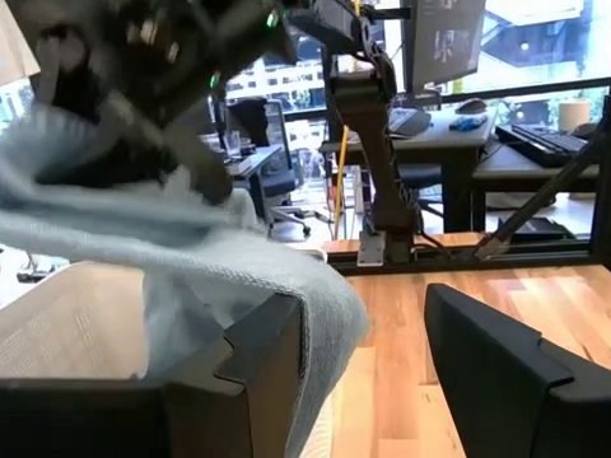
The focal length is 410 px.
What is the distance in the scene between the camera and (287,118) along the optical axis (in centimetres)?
339.4

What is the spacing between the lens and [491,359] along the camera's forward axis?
0.223 feet

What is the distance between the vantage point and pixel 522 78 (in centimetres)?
316.4

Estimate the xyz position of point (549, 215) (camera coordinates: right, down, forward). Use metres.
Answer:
(0.550, -0.030, 0.905)

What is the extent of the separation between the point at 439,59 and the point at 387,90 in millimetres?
716

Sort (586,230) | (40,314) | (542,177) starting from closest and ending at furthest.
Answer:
(40,314)
(586,230)
(542,177)

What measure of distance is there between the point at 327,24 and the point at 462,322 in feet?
1.33

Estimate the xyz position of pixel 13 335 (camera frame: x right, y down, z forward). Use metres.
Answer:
(-0.272, 0.099, 0.389)

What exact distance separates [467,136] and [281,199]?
2.22 meters

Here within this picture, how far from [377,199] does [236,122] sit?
2656 mm

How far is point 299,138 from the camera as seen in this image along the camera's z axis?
11.265 ft

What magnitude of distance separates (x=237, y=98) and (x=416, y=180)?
258.0cm

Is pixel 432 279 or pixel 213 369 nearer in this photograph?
pixel 213 369

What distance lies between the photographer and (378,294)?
73.7 cm

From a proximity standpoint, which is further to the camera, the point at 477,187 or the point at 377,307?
the point at 477,187

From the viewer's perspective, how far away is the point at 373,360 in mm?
576

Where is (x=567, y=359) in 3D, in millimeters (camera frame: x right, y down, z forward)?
(41, 20, 62)

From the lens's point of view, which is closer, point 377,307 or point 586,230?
point 377,307

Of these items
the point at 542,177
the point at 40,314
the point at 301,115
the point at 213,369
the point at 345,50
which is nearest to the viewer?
the point at 213,369

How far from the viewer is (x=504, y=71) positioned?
317.8 centimetres

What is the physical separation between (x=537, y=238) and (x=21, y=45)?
12.102 feet

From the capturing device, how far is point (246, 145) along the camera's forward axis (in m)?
2.91

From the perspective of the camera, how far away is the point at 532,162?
1024 mm
